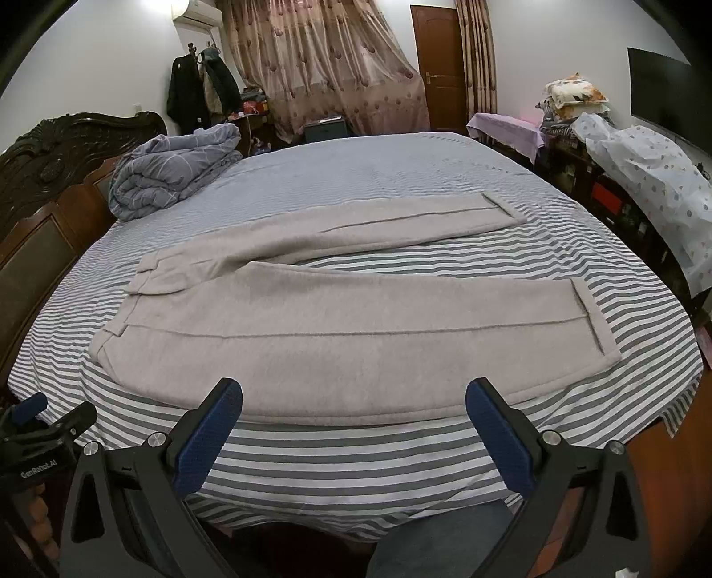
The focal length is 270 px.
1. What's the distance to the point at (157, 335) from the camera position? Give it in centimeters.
34.5 cm from the camera.
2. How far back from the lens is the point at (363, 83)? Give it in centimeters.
I'd say 255.5 cm.
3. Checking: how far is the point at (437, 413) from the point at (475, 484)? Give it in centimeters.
It comes to 8.3 cm.
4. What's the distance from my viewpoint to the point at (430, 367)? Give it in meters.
Roughly 0.272 m from the viewpoint.
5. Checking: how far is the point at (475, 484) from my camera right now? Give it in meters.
0.188 m.
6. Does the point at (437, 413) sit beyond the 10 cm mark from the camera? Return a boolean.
true
